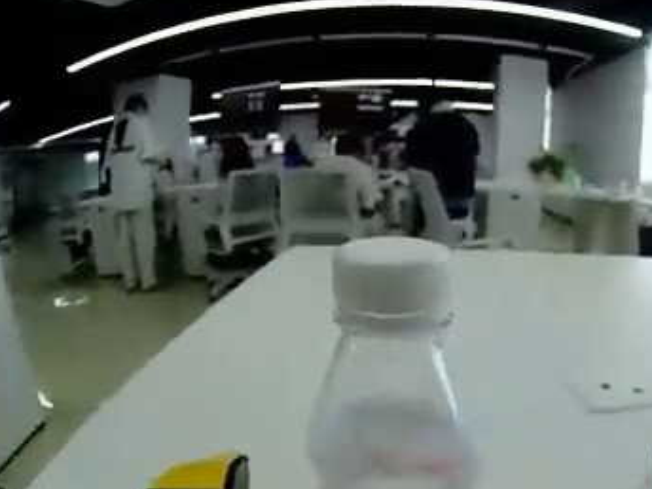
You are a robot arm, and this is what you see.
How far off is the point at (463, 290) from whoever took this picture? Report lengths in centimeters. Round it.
58 centimeters
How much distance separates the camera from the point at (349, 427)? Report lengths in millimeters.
99 millimeters
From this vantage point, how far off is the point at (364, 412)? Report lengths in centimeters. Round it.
10 centimeters
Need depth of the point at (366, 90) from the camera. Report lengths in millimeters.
3155 millimeters
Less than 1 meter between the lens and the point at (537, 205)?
Nope
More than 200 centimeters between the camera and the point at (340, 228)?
Yep
